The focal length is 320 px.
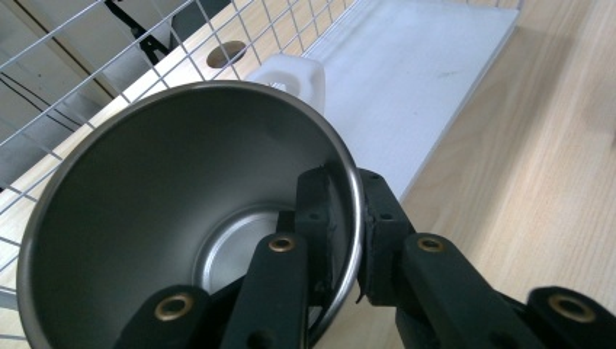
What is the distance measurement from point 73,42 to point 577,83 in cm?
184.1

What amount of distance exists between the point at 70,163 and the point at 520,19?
1.121ft

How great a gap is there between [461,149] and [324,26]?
19.6cm

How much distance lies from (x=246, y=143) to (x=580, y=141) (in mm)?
211

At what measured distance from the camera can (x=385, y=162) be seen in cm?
20.9

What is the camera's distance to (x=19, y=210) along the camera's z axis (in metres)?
0.290

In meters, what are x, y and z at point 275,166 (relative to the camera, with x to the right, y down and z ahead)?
(-0.017, -0.004, 0.159)

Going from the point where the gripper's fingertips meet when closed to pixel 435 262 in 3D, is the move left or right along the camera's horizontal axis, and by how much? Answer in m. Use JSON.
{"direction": "right", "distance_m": 0.016}

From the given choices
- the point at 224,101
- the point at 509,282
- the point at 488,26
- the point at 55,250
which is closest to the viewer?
the point at 55,250

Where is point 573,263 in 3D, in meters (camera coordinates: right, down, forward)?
(0.140, 0.047, 0.166)

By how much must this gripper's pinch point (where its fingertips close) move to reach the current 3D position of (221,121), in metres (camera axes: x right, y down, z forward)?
(-0.047, -0.031, 0.023)

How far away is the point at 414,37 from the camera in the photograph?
27.1 centimetres

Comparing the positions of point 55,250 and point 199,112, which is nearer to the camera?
point 55,250

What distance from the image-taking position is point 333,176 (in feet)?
0.354

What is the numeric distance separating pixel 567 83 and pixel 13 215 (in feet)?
1.557

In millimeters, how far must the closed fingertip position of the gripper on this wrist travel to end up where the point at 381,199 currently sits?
28

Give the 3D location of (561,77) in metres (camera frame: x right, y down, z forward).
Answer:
(0.187, -0.072, 0.231)

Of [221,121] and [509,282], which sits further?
[509,282]

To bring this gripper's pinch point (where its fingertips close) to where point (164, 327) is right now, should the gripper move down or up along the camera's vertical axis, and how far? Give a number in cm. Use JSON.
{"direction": "down", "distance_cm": 1.8}

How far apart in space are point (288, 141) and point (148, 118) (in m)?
0.056

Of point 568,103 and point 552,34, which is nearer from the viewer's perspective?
point 568,103

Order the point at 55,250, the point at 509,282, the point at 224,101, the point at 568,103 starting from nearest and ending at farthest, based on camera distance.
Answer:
1. the point at 55,250
2. the point at 224,101
3. the point at 509,282
4. the point at 568,103

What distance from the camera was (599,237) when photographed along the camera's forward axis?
0.557 ft

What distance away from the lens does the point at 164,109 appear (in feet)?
0.400

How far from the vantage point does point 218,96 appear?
0.404ft

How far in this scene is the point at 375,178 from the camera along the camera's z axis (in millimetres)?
104

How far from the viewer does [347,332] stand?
0.567 feet
